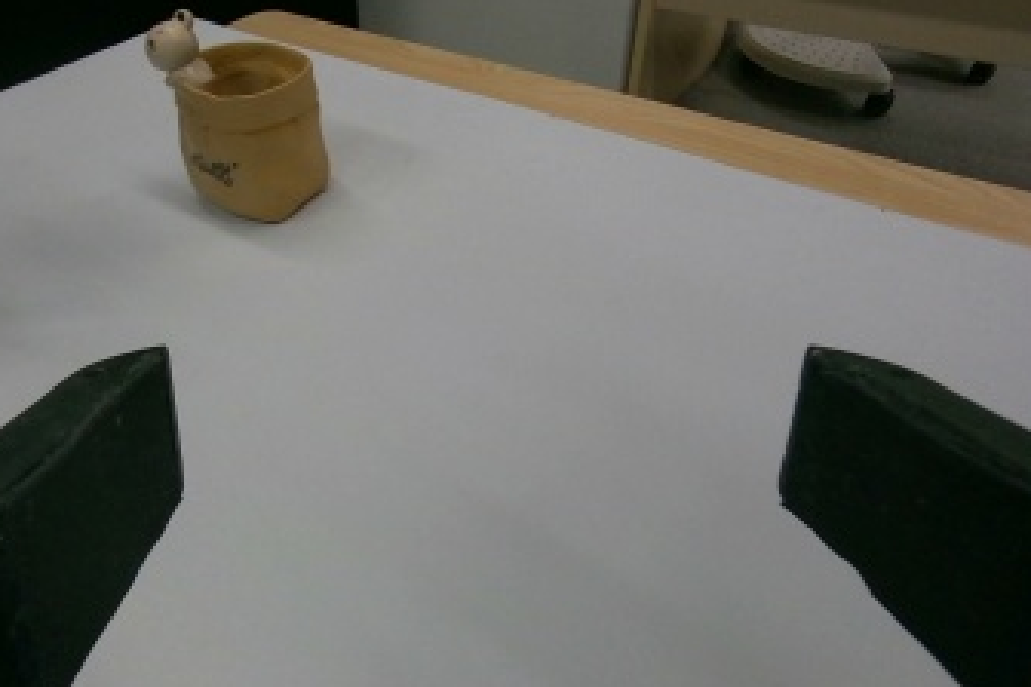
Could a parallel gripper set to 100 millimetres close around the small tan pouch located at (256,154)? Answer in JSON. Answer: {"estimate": true}
